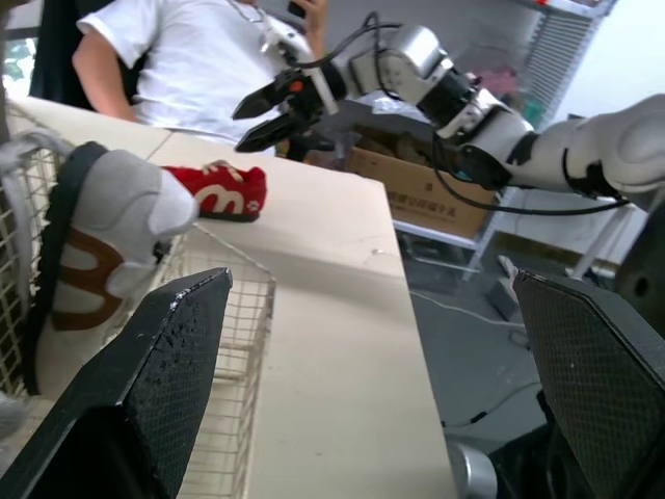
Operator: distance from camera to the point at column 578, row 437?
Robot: From the viewpoint of this photo, the point at column 578, row 437 is 7.5 cm away.
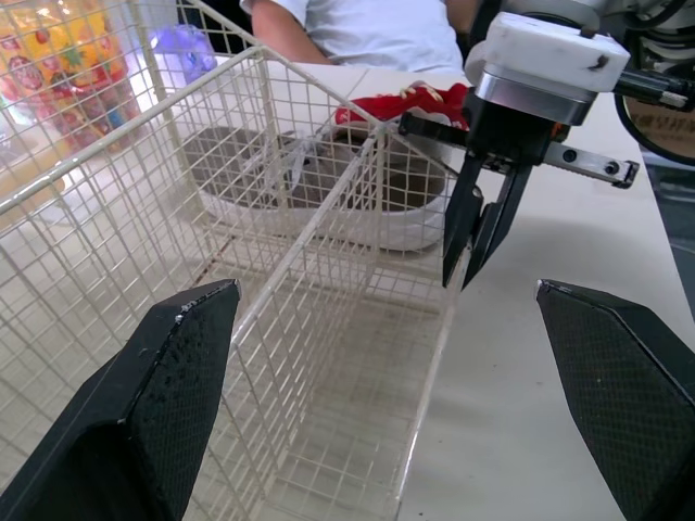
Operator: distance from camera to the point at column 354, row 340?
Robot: From the viewpoint of this photo, the point at column 354, row 340 is 28.8 cm away.
